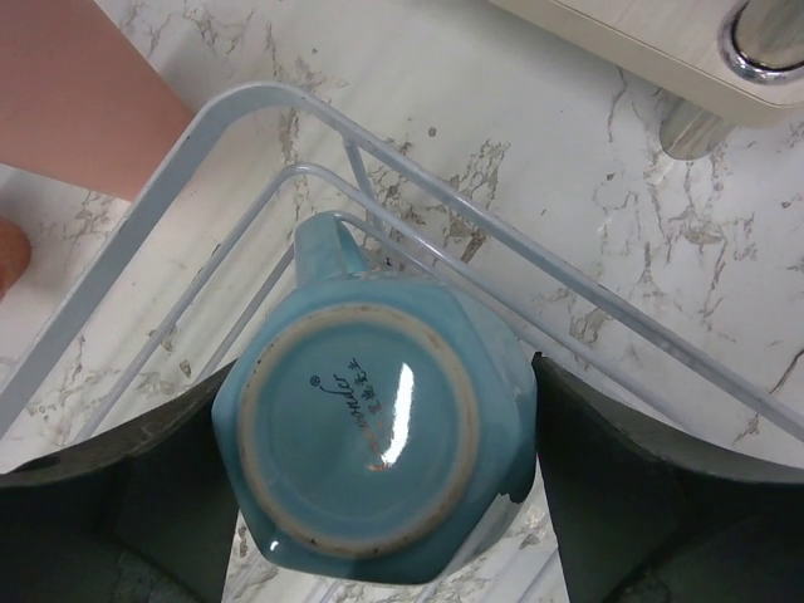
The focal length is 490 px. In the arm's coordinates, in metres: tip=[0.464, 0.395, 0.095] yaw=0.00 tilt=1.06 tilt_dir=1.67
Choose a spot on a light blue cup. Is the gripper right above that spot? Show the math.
Light blue cup: at (371, 432)
Where the gripper would land: (393, 371)
Gap right in the image ≈ 0.006 m (measured parallel to the ground, though from here the point appears left of the landing spot)
Gap up in the image ≈ -0.014 m
Image right, in the arm's axes = (cos(yaw), sin(yaw)) = (cos(0.00), sin(0.00)) = (1.000, 0.000)
Image up, in the arm's axes = (-sin(yaw), cos(yaw)) = (0.000, 1.000)
Move = gap right * image right + gap up * image up = 0.006 * (1.000, 0.000) + (-0.014) * (0.000, 1.000) = (0.006, -0.014) m
New position = tip + move = (0.464, 0.395) + (0.006, -0.014) = (0.470, 0.381) m
Distance to move = sqrt(0.006^2 + (-0.014)^2) = 0.015 m
Lined up (within 0.02 m)? 0.015 < 0.02, so yes
